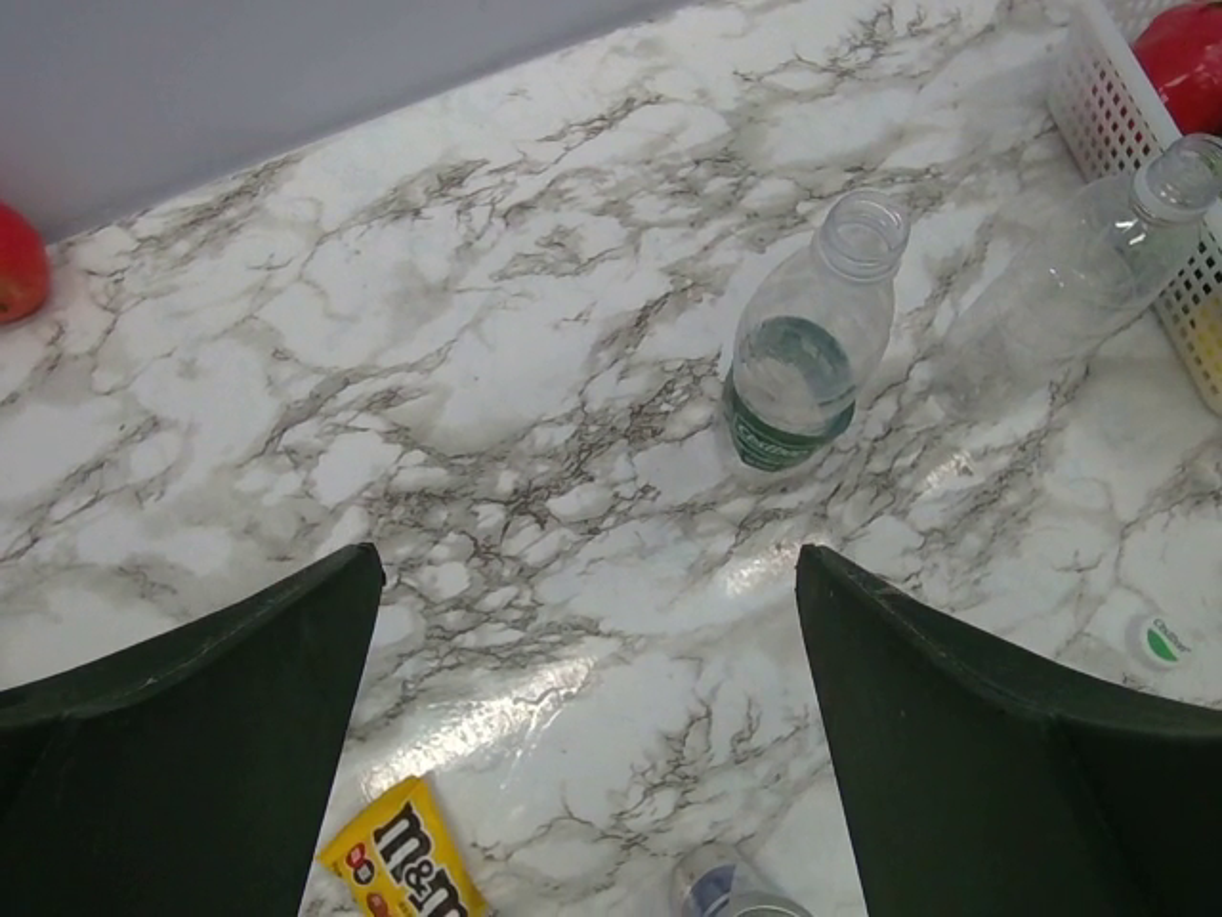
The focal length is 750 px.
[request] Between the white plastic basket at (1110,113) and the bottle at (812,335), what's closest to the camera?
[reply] the bottle
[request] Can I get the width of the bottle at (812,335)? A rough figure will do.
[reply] ~6 centimeters
